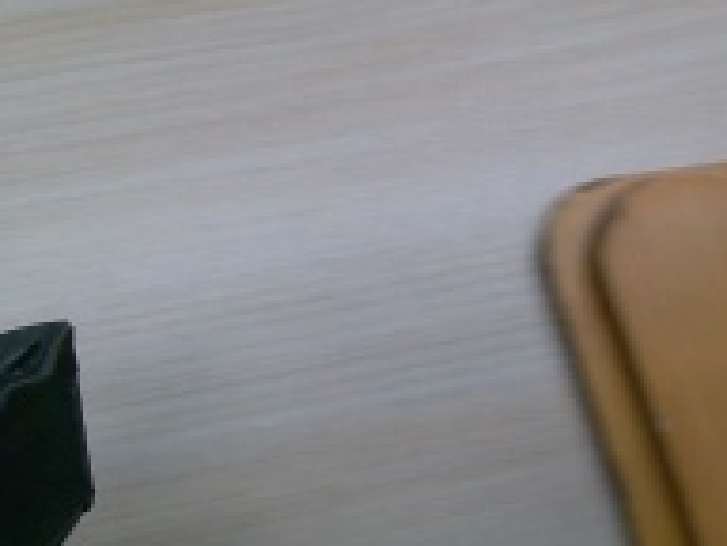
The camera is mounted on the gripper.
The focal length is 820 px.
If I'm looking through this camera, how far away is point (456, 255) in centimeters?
13.5
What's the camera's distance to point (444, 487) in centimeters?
11.9
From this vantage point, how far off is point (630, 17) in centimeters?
15.9
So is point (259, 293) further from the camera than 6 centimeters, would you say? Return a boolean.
true
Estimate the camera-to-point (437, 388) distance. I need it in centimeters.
12.5
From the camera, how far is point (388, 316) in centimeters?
13.1
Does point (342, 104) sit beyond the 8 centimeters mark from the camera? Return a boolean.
true
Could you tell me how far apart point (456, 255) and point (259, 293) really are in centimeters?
3.3
